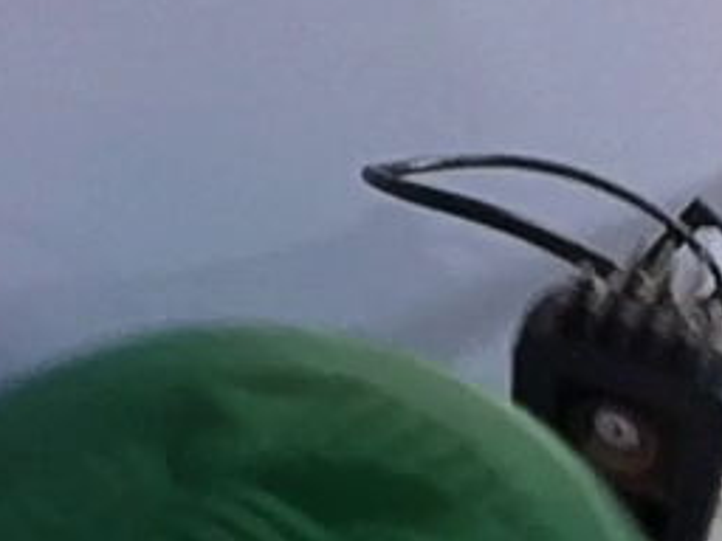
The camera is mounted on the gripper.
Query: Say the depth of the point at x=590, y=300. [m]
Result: 0.139 m
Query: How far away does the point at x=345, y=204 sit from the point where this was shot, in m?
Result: 0.724 m
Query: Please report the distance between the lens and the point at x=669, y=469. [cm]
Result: 14.2 cm
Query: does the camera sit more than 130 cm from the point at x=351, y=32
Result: no
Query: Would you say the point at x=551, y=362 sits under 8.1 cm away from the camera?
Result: no
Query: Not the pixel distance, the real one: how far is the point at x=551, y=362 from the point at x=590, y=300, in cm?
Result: 1.2 cm
